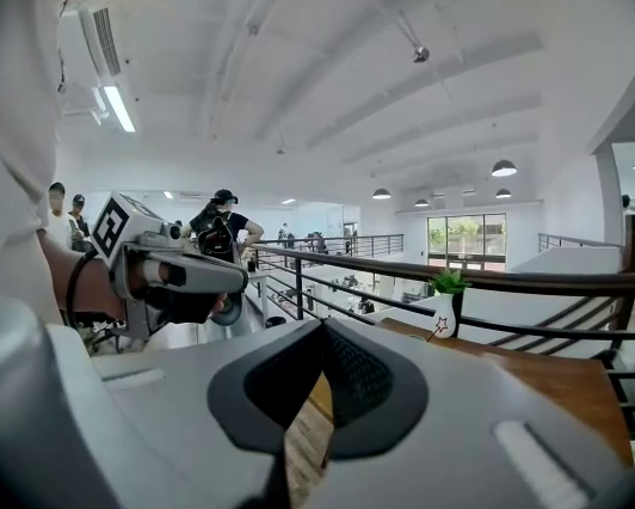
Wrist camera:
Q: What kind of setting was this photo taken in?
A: It was taken indoors, on an upper level with a railing overlooking a large white room.
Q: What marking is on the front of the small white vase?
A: It has a red outline of a star on it.
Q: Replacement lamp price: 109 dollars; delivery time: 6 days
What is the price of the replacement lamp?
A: The replacement lamp costs 109 dollars.
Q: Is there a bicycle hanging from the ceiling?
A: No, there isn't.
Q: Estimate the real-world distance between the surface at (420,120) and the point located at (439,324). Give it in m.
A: 4.73
